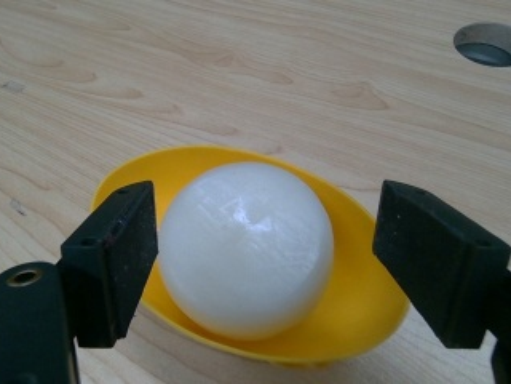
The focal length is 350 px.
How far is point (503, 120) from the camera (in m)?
0.213
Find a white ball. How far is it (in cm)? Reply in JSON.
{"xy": [246, 247], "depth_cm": 11.8}
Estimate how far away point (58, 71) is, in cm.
29.0
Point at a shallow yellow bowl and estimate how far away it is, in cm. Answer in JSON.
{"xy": [364, 306], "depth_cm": 12.4}
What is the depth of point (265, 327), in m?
0.115
